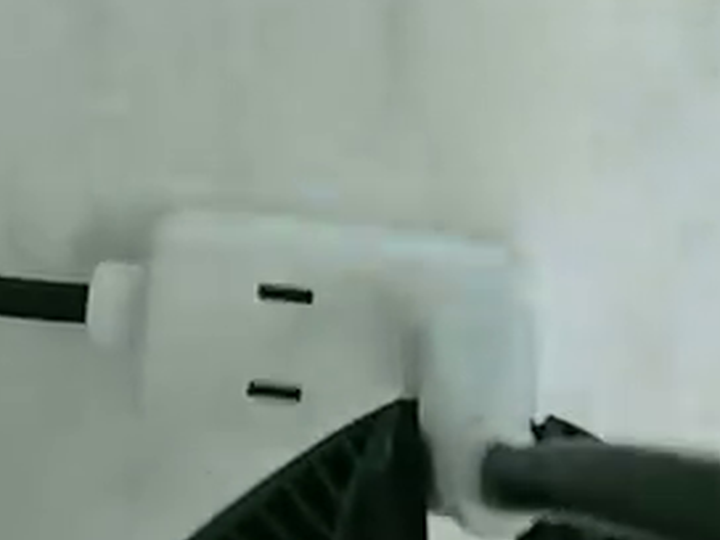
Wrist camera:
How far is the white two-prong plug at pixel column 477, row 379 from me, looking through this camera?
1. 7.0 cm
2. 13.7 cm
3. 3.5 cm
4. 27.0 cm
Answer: 2
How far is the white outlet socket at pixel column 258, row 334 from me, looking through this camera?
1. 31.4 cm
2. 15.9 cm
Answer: 2
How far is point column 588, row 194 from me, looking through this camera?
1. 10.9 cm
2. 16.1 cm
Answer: 2
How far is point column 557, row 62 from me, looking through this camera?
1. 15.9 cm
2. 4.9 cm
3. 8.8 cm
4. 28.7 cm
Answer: 1
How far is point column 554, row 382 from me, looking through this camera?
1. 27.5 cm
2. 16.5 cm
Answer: 2
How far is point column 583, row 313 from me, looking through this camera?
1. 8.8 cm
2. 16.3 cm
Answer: 2
